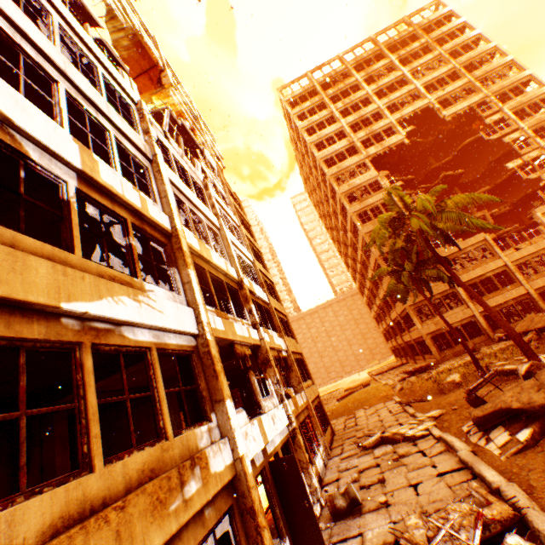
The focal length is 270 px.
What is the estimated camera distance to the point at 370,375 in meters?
45.1

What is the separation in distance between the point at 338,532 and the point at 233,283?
338 inches

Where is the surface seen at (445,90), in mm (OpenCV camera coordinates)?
(21125, -22163, 33219)

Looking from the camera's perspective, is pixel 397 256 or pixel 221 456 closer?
pixel 221 456

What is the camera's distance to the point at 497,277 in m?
32.5

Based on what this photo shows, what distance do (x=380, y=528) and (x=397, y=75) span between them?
45539 mm

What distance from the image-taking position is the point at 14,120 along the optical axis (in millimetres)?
4129

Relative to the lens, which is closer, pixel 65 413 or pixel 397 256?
pixel 65 413

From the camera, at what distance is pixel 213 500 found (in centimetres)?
471

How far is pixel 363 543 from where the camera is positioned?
635 cm

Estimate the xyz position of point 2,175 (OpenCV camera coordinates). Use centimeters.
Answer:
(-494, -177, 500)

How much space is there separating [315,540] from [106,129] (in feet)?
37.6

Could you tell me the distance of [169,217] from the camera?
8.02 metres

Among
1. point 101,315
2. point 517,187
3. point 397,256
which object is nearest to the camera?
point 101,315

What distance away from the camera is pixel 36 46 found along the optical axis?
565 centimetres

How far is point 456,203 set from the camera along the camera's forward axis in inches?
647

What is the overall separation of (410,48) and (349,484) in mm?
48879

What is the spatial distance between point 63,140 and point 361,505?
11.7 metres

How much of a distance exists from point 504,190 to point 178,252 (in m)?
44.3

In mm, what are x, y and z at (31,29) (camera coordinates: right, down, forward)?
(-5011, -5064, 5676)

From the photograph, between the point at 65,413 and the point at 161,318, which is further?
the point at 65,413

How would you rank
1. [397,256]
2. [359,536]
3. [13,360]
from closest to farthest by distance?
[13,360] → [359,536] → [397,256]

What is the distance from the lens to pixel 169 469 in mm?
4105
